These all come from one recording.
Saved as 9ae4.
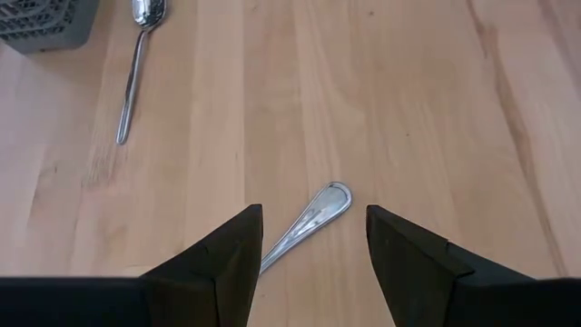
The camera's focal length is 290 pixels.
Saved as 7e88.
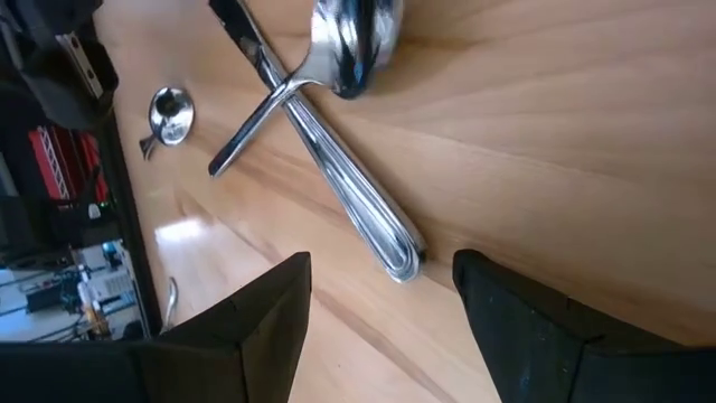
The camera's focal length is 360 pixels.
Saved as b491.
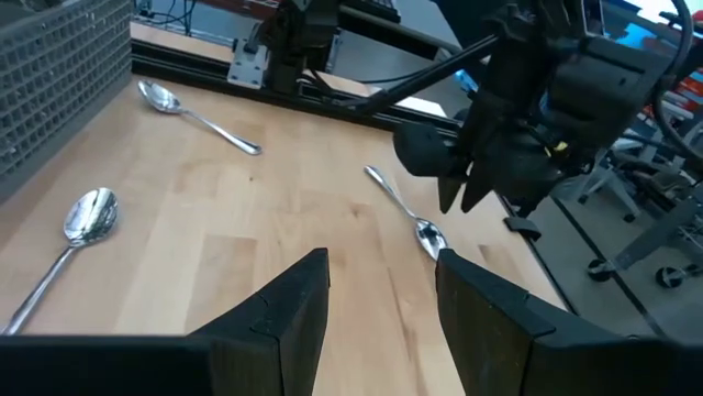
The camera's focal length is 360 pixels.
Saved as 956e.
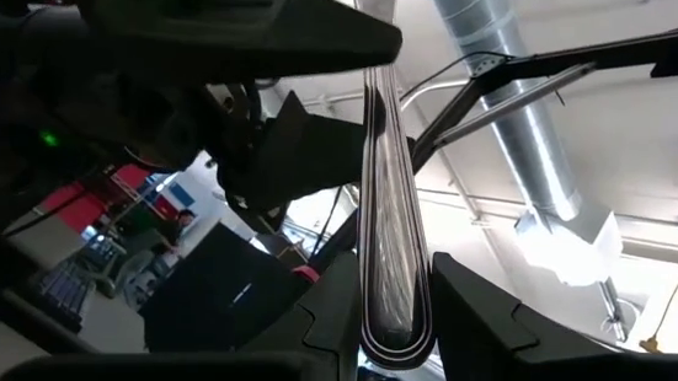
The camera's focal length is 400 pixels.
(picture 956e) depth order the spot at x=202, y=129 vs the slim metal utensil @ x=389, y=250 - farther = the spot at x=202, y=129
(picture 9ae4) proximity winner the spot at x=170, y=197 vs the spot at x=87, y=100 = the spot at x=170, y=197
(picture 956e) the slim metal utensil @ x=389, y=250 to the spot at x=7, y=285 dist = 100 centimetres
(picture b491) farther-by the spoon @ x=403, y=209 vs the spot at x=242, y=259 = 14 centimetres
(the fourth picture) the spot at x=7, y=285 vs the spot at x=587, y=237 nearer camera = the spot at x=7, y=285
